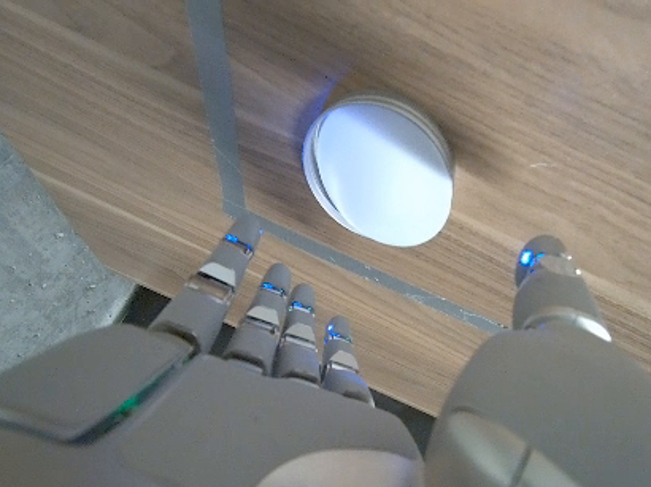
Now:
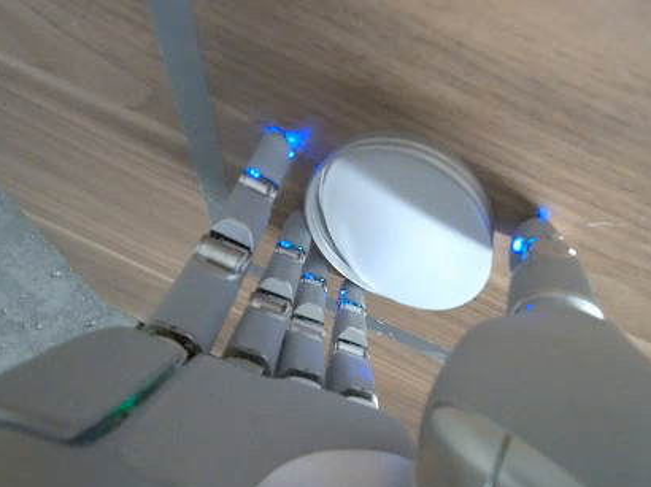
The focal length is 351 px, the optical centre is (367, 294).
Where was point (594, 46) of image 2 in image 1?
[524, 20]
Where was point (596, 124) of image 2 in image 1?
[530, 81]
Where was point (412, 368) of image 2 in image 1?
[395, 313]
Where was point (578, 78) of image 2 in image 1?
[515, 44]
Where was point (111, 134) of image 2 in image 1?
[132, 92]
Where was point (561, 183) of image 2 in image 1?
[508, 130]
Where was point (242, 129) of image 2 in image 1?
[253, 86]
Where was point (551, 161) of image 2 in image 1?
[500, 111]
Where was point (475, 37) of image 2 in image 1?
[440, 11]
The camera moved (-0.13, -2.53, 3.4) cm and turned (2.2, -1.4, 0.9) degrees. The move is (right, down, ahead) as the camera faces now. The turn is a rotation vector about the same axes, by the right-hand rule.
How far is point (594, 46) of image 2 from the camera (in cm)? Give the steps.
Match in image 1: (524, 20)
Lens distortion: small, but non-square pixels can throw off triangulation
Depth ≈ 8.7 cm
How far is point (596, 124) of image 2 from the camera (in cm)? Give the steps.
Match in image 1: (530, 81)
Lens distortion: small, but non-square pixels can throw off triangulation
Depth ≈ 9.8 cm
